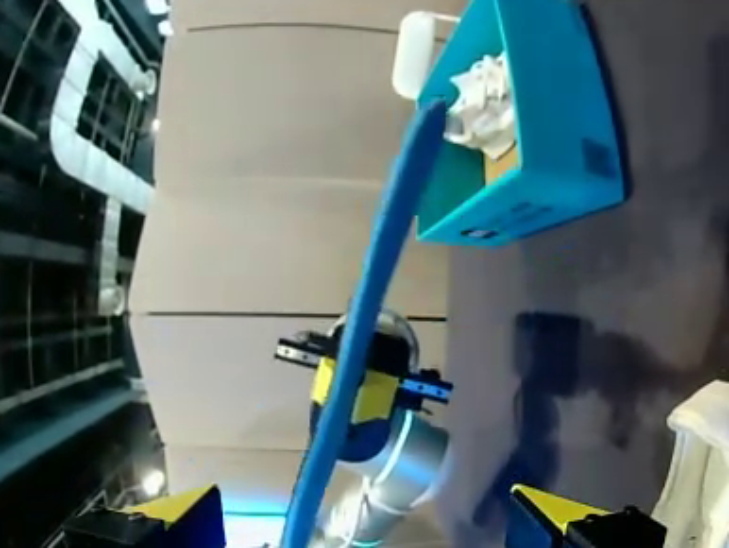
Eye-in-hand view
### How far does the camera sit from the insole at [371, 288]? I need it in metres. Reply in plain English.
0.17 metres or so.

### How far does the camera sit from point [189, 97]? I need it in metres. Reply in plain English.
1.66 metres or so.

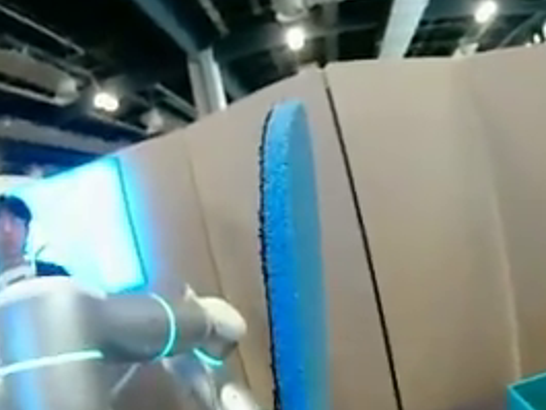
### How far does the camera sit from point [270, 38]? I need it in metres. Reply in plain English.
5.35 metres or so.

### How far does the camera sit from point [252, 215]? I need it in metres. Reply in plain English.
1.98 metres or so.

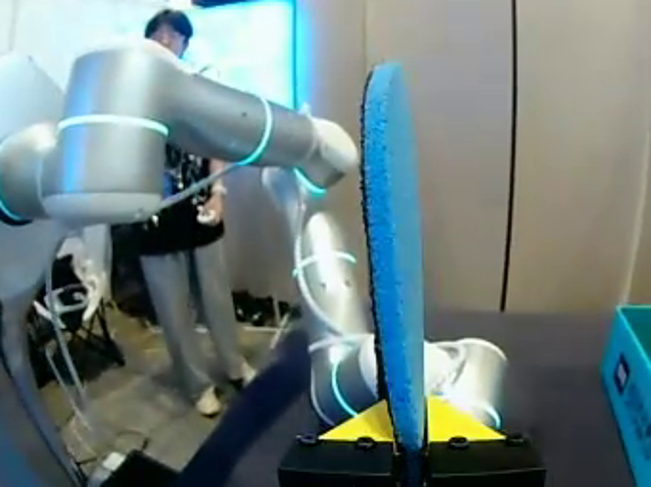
### How far does the camera sit from point [90, 251]? I need it in metres. Reply in plain English.
2.63 metres or so.

### How far does the camera sit from point [621, 149]? I need it in metres. Reply in plain English.
1.32 metres or so.

